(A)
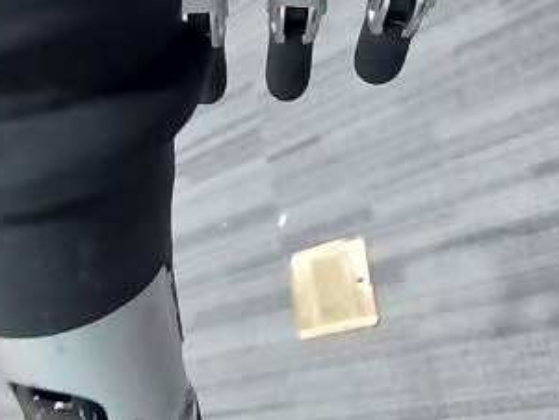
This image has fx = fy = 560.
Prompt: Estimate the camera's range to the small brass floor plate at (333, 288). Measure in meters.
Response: 0.739 m, roughly.

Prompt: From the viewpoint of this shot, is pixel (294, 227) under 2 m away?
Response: Yep

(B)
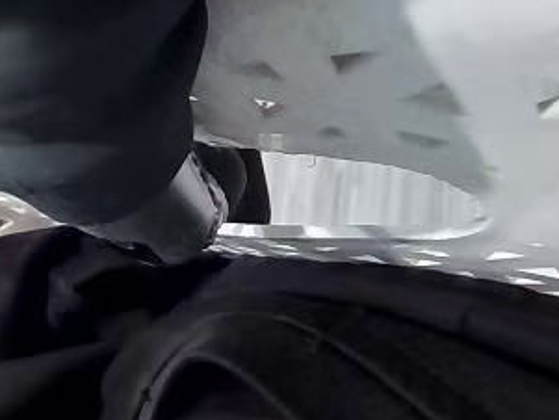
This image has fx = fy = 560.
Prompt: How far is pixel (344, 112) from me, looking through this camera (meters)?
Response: Roughly 0.087 m.

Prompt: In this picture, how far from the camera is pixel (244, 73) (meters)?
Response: Approximately 0.083 m.

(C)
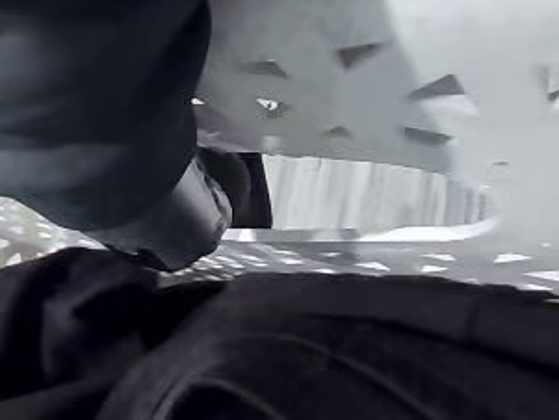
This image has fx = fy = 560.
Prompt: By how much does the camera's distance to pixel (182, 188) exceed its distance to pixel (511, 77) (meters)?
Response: Looks like 0.023 m.

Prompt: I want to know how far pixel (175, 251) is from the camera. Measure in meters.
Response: Roughly 0.104 m.

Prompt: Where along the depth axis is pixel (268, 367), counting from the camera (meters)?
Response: Close to 0.113 m.

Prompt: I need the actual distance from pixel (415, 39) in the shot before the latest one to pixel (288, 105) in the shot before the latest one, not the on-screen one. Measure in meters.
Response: Estimated: 0.022 m.

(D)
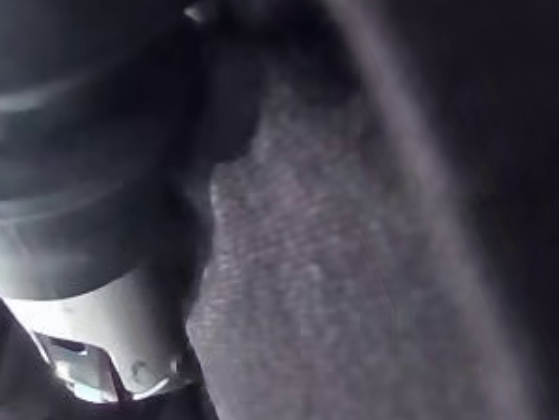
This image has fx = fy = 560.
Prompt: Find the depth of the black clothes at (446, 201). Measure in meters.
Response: Around 0.060 m.

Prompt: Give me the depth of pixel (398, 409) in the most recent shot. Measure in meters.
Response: Approximately 0.070 m.

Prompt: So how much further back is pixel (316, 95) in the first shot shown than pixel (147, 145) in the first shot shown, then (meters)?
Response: Pixel (316, 95) in the first shot shown is 0.733 m farther back.

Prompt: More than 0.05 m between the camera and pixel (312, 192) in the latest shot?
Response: Yep

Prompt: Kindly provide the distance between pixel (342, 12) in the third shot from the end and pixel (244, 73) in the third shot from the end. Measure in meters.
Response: roughly 0.018 m

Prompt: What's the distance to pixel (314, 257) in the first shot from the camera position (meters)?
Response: I'd say 0.760 m.

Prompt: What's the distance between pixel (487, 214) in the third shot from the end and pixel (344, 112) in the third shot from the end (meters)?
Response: Close to 0.036 m.

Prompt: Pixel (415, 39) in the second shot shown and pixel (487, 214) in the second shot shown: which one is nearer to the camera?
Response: Pixel (415, 39) in the second shot shown, I think.

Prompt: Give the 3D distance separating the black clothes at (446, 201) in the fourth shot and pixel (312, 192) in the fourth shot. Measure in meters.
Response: I get 0.015 m.

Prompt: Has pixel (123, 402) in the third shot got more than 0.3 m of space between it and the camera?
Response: Nope

